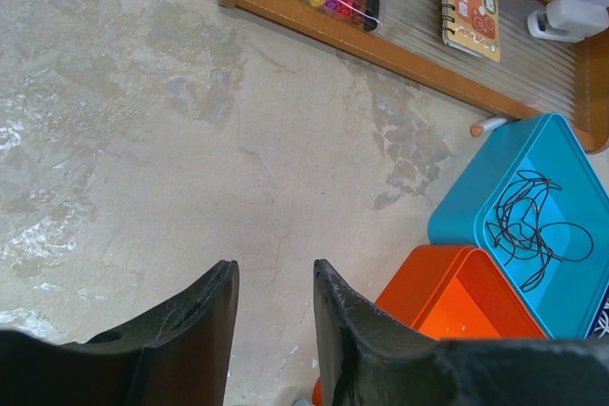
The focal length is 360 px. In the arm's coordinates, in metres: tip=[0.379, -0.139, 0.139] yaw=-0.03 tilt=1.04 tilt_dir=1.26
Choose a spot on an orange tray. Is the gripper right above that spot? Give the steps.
Orange tray: pixel (466, 316)
Spot straight below the gripper: (206, 264)
Offset right in the image: about 0.262 m
Offset up in the image: about -0.053 m
Image right, in the arm's axes = (cos(yaw), sin(yaw)) = (cos(-0.03), sin(-0.03)) = (1.000, -0.030)
Image up, in the arm's axes = (-sin(yaw), cos(yaw)) = (0.030, 1.000)
Move = offset right * image right + offset up * image up = 0.262 * (1.000, -0.030) + (-0.053) * (0.030, 1.000) = (0.260, -0.061) m
Target = tip + move = (0.379, -0.139) + (0.260, -0.061) = (0.639, -0.200) m
Length of the move = sqrt(0.260^2 + (-0.061)^2) = 0.267 m
Lined up (within 0.02 m)? 0.267 >= 0.02, so no
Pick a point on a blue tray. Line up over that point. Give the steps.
Blue tray: pixel (573, 292)
Spot straight below the gripper: (206, 264)
Offset right in the image: about 0.397 m
Offset up in the image: about -0.032 m
Image right, in the arm's axes = (cos(yaw), sin(yaw)) = (cos(-0.03), sin(-0.03)) = (1.000, -0.030)
Image up, in the arm's axes = (-sin(yaw), cos(yaw)) = (0.030, 1.000)
Move = offset right * image right + offset up * image up = 0.397 * (1.000, -0.030) + (-0.032) * (0.030, 1.000) = (0.396, -0.044) m
Target = tip + move = (0.379, -0.139) + (0.396, -0.044) = (0.775, -0.183) m
Length of the move = sqrt(0.396^2 + (-0.044)^2) = 0.398 m
Lined up already (within 0.02 m)? 0.398 >= 0.02, so no
